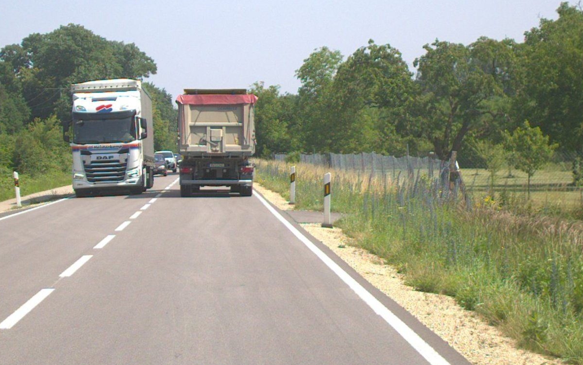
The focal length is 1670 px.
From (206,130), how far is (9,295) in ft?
120

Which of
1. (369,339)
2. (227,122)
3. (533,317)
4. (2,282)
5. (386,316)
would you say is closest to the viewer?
(369,339)

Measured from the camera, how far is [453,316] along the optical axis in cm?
1622

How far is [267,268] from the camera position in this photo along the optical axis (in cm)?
2180

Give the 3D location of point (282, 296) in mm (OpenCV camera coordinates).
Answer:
(-97, 1196, 17632)

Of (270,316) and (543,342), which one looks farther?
(270,316)

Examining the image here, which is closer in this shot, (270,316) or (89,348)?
(89,348)

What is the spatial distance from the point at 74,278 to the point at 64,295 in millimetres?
2448

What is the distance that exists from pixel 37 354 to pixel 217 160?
42635 mm

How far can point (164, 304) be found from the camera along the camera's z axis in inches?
650

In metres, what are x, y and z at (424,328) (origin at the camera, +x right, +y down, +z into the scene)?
(1.14, 1.25, 14.44)

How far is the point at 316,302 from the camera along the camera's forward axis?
16953 mm

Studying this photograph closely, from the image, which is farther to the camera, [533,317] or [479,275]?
[479,275]

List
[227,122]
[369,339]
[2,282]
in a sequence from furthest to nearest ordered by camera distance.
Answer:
[227,122]
[2,282]
[369,339]

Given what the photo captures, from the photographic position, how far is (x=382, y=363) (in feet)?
39.3

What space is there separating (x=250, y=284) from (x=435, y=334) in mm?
5525

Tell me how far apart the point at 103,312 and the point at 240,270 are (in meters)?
5.69

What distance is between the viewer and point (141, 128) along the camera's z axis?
6209 centimetres

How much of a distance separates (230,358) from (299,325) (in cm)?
249

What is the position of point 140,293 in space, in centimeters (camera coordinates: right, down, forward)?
(-161, 117, 1775)

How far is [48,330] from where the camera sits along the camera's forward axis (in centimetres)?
1418

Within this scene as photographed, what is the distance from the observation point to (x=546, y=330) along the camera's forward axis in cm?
1371

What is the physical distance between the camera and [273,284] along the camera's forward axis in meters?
19.2
